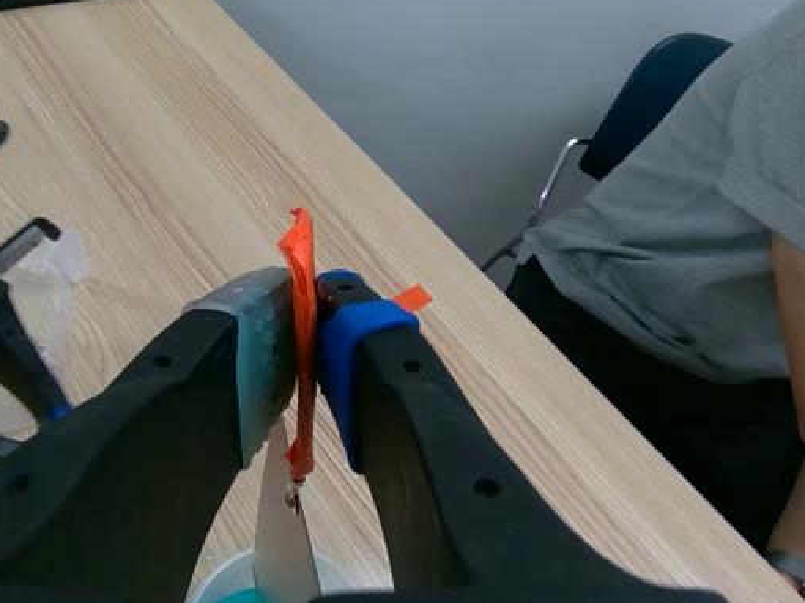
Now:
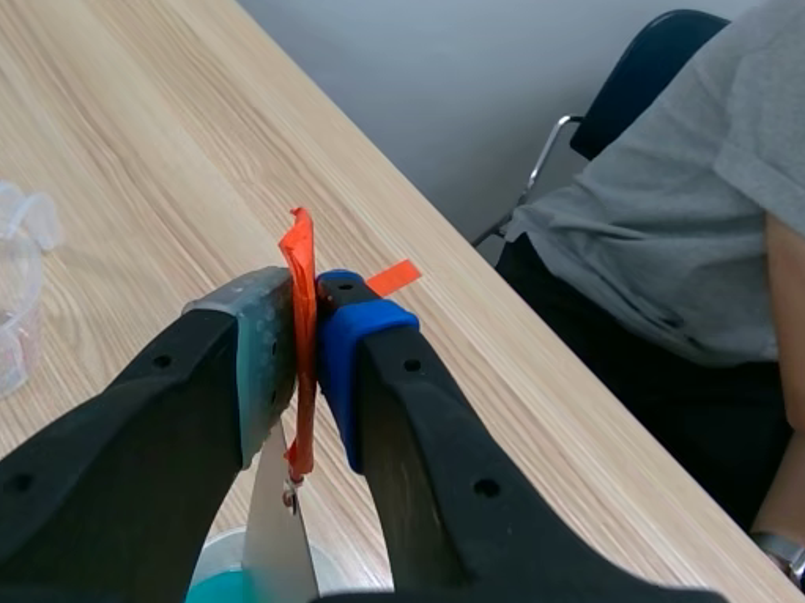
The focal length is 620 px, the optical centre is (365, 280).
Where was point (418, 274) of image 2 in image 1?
[428, 299]
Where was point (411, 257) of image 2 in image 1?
[422, 282]
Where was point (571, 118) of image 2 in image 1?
[579, 141]
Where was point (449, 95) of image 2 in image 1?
[459, 119]
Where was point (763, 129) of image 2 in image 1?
[763, 152]
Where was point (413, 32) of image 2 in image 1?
[422, 60]
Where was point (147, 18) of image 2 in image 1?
[166, 56]
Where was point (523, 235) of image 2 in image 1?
[533, 257]
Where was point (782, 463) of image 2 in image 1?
[798, 480]
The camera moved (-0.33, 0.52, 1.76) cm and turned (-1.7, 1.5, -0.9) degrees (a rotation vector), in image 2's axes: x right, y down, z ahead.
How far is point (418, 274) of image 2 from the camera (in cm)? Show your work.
Same point in image 1: (428, 299)
Lens distortion: small
Without the rotation = (428, 299) rotated by (1.7, -1.5, 0.9) degrees = (411, 281)
Parallax in x = 411 − 418 = -7 px, too small to triangulate
Depth by eye ≈ 51.2 cm
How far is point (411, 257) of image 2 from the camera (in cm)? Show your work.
Same point in image 1: (422, 282)
Lens distortion: small
Without the rotation = (422, 282) rotated by (1.7, -1.5, 0.9) degrees = (406, 264)
Parallax in y = 264 − 257 = 7 px, too small to triangulate
Depth by eye ≈ 52.2 cm
